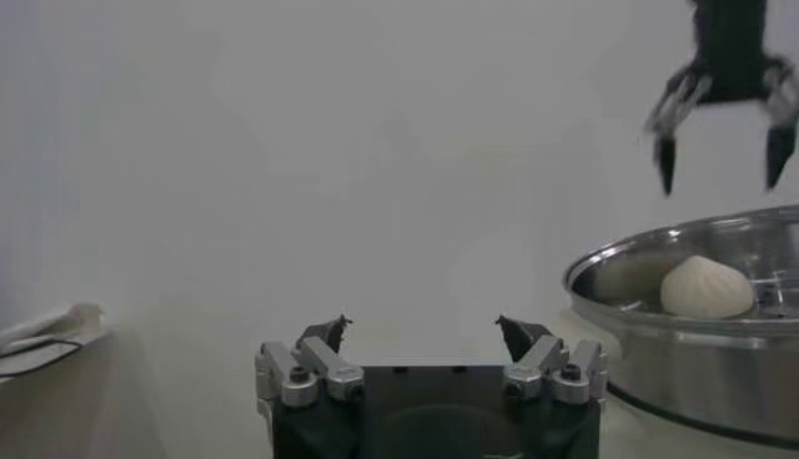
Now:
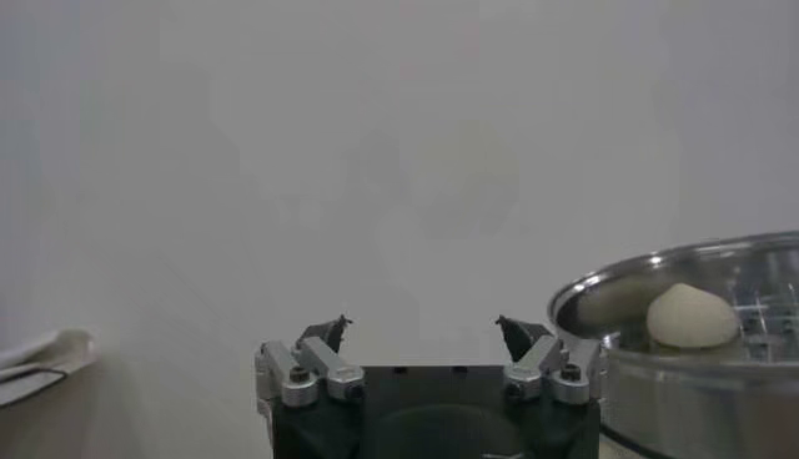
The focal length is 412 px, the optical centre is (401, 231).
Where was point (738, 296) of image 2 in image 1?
[756, 270]
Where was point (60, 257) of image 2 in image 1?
[71, 230]
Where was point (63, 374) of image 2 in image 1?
[77, 345]
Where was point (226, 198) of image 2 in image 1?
[236, 172]
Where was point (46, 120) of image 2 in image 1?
[55, 92]
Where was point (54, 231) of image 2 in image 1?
[64, 204]
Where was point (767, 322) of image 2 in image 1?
[783, 294]
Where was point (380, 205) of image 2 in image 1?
[390, 180]
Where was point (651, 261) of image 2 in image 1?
[667, 234]
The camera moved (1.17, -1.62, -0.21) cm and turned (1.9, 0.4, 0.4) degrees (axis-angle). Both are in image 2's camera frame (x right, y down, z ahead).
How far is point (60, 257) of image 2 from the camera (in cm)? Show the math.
Same point in image 1: (71, 230)
Lens distortion: small
Without the rotation = (71, 230) rotated by (-1.9, -0.4, -0.4) degrees = (66, 246)
Shift in y = 246 - 257 = -11 px
Pixels from centre = 246 - 231 = 15 px
Depth = (focal length * move down - pixels from centre * move ahead) / shift = (412 * (-1.62) - 15 * (-0.21)) / (-11) = (-667.44 - (-3.15)) / (-11) = -664.29 / (-11) = 60.4 cm
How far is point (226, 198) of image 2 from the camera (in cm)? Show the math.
Same point in image 1: (236, 172)
Lens distortion: small
Without the rotation = (236, 172) rotated by (-1.9, -0.4, -0.4) degrees = (233, 187)
Shift in y = 187 - 198 = -11 px
Pixels from centre = 187 - 231 = -44 px
Depth = (focal length * move down - pixels from centre * move ahead) / shift = (412 * (-1.62) - (-44) * (-0.21)) / (-11) = (-667.44 - 9.24) / (-11) = -676.68 / (-11) = 61.5 cm
